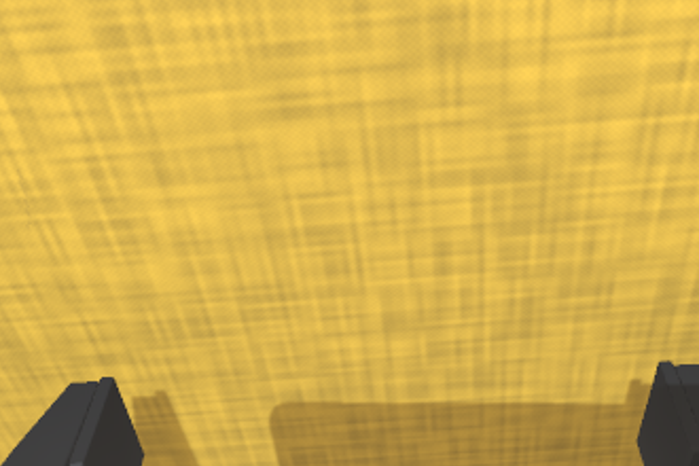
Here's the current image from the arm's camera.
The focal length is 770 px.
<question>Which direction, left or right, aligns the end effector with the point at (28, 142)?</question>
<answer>Compared with the jaws, the point at (28, 142) is off to the left.</answer>
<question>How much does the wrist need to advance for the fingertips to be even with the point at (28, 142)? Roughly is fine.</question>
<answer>The fingertips would come level with the point at (28, 142) after a forward move of 10 mm.</answer>
